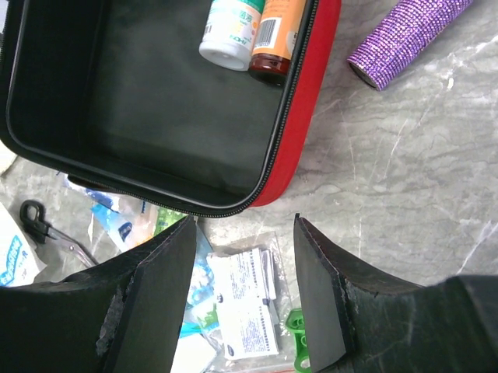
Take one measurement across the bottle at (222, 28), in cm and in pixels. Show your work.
Physical size ≈ 4.0 cm
Endpoints: (206, 24), (254, 36)
Apparent size = √((254 − 206)² + (36 − 24)²) = 49 px
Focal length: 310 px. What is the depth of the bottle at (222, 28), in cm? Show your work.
Distance = focal length × physical size / apparent size = 310 × 4.0 / 49 = 25.3 cm
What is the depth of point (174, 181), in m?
0.269
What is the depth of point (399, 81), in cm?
24.3
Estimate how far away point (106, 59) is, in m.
0.323
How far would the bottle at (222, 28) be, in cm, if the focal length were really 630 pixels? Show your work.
Distance = focal length × physical size / apparent size = 630 × 4.0 / 49 = 51.4 cm
